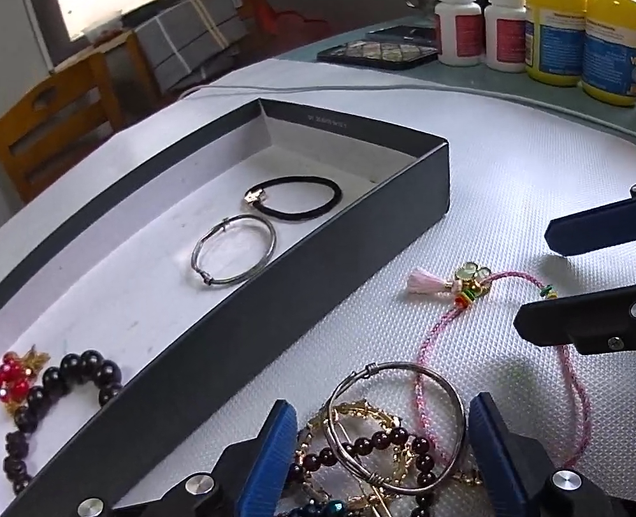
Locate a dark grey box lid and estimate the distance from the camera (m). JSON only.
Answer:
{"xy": [423, 195], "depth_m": 0.169}

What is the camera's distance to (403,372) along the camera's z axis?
13.3 centimetres

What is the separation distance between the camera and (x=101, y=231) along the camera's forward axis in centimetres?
23.7

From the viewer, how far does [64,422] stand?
151 millimetres

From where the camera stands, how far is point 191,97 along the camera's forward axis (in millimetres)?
501

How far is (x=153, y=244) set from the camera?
0.773 ft

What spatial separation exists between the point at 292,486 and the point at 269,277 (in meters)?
0.069

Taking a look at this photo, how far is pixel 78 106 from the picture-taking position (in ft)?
3.045

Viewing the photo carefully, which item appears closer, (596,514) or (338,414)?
(596,514)

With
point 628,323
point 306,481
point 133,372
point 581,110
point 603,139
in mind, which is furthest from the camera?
point 581,110

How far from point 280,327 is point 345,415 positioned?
0.041 m

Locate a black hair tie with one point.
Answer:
[300,196]

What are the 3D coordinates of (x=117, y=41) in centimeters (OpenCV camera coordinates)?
(-59.9, -63.4, 89.9)

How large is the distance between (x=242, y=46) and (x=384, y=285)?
110.6 cm

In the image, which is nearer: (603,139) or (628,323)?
(628,323)

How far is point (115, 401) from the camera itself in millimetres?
104

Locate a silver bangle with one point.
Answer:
[235, 250]

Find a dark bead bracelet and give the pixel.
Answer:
(60, 393)

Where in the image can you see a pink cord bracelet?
[512,284]

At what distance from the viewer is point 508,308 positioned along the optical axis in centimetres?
14.1

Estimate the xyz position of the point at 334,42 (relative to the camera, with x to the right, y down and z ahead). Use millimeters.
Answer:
(12, -348, 563)

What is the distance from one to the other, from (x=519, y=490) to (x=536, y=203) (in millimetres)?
166
